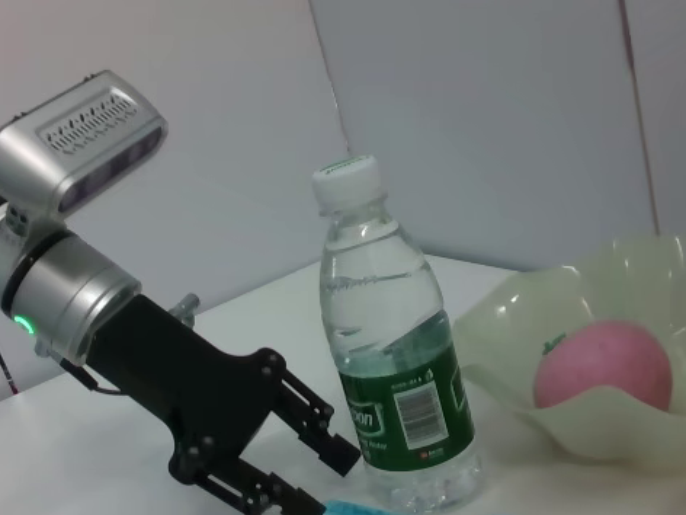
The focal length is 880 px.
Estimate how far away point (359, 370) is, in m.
0.41
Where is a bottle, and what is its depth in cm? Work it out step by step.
Pixel: (387, 329)
Edges: (340, 161), (439, 508)
Apparent span = √((439 − 340)² + (508 − 161)²) = 361 px
Actual span ≈ 17.8 cm
Distance = focal length × actual span / apparent span = 880 × 17.8 / 361 = 43.4 cm
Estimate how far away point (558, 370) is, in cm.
43.4
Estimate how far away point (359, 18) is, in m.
0.79
